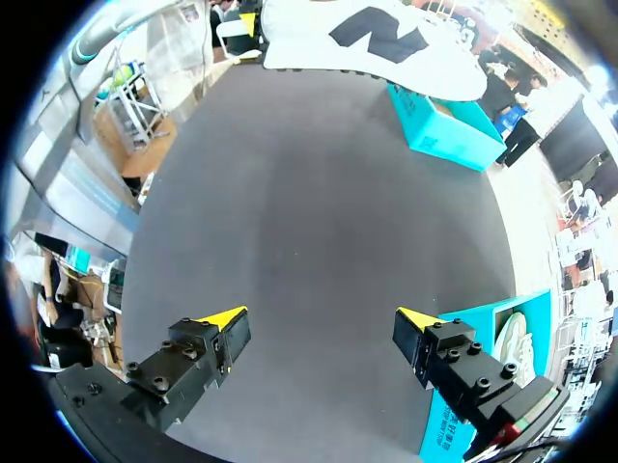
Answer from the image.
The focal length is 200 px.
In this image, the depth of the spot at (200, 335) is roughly 0.062 meters.
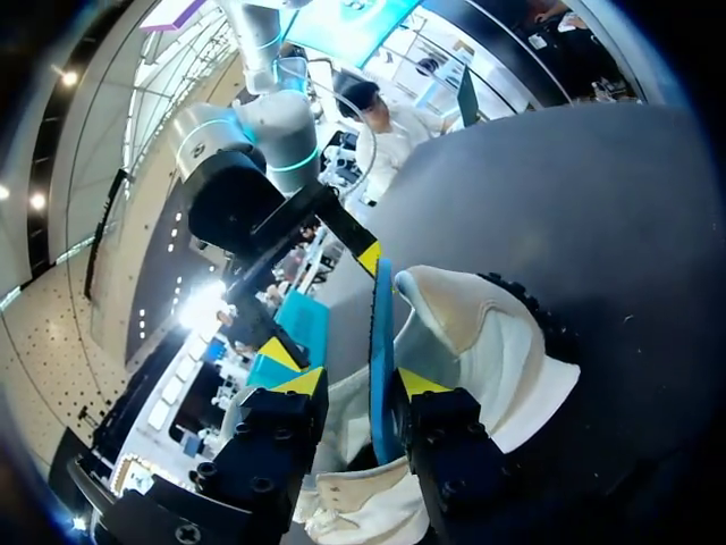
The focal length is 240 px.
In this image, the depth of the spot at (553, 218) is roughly 0.164 meters.
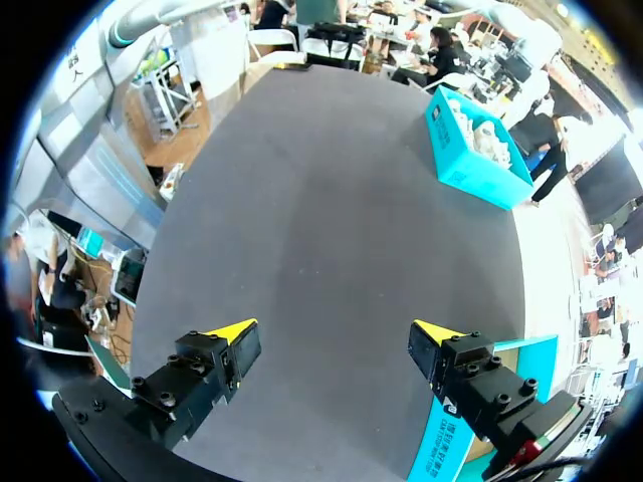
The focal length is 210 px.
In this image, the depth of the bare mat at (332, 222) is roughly 0.414 meters.
